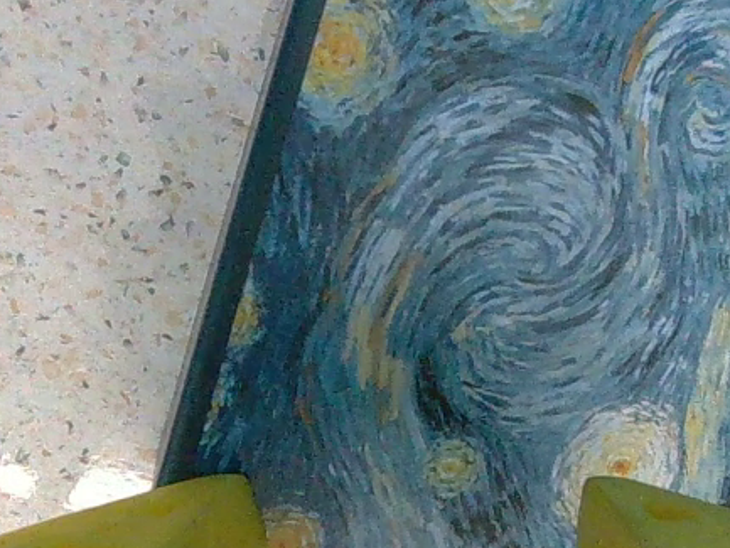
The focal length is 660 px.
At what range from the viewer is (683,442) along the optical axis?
0.356ft

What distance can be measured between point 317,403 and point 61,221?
0.287 feet

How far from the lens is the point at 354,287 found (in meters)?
0.092

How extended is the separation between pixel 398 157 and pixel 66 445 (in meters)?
0.118

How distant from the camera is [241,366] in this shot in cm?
8.9

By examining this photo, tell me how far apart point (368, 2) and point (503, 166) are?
29 mm

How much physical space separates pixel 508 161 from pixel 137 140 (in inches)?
3.59

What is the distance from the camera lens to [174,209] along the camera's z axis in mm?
153

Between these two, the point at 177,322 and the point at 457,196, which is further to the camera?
the point at 177,322

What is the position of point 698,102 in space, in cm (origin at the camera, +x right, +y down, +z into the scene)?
(5.1, -2.7, 9.8)

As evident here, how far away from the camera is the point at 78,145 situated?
0.146 metres

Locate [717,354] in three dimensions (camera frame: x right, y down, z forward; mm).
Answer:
(59, 14, 107)

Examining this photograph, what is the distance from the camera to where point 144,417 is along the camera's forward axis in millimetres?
162

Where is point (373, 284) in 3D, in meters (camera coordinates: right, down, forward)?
(0.001, 0.001, 0.092)

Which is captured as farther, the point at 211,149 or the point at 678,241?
the point at 211,149

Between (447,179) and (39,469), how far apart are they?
127mm

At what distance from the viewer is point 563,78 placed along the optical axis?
9.2 centimetres

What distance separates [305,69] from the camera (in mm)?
84

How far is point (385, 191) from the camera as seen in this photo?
0.295ft

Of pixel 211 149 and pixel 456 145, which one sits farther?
pixel 211 149

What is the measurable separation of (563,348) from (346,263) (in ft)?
0.123
